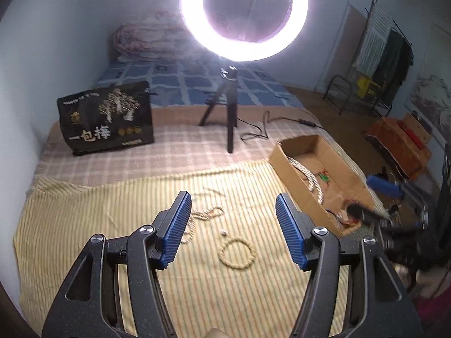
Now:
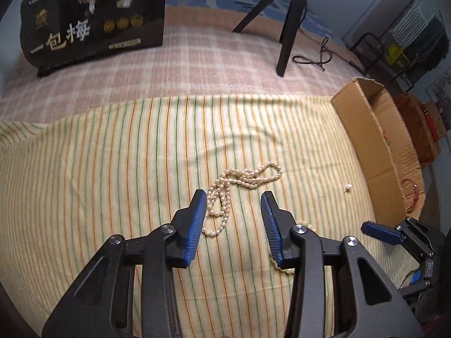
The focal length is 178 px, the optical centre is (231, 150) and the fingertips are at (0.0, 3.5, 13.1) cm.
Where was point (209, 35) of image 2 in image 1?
[182, 131]
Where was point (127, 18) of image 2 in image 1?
[131, 127]
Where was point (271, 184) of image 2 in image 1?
[217, 218]
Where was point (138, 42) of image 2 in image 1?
[140, 141]
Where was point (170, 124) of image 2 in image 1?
[162, 190]
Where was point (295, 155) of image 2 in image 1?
[235, 201]
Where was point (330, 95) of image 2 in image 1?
[268, 157]
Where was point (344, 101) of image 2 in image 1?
[275, 159]
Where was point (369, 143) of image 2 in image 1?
[295, 183]
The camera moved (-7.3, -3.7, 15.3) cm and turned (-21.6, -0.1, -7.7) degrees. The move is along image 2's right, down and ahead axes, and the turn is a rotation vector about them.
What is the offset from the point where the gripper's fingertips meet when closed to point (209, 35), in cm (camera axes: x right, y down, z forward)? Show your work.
In image 1: (182, 131)
Lens distortion: too large to triangulate
Estimated depth ≈ 25.2 cm
Right of the camera ≈ -3.8 cm
Down from the camera ≈ -19.3 cm
From the fingertips = (right, down, depth) - fingertips = (-3.8, -19.3, 25.2) - (0.0, 3.5, 13.1) = (-3.8, -22.8, 12.1) cm
Would the fingertips close on that exact spot? no
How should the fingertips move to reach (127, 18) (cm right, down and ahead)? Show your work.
In image 1: (131, 127)
Lens distortion: too large to triangulate
Estimated depth ≈ 15.2 cm
Right of the camera ≈ -13.5 cm
Down from the camera ≈ -17.1 cm
From the fingertips = (right, down, depth) - fingertips = (-13.5, -17.1, 15.2) - (0.0, 3.5, 13.1) = (-13.5, -20.6, 2.1) cm
Would the fingertips close on that exact spot? no
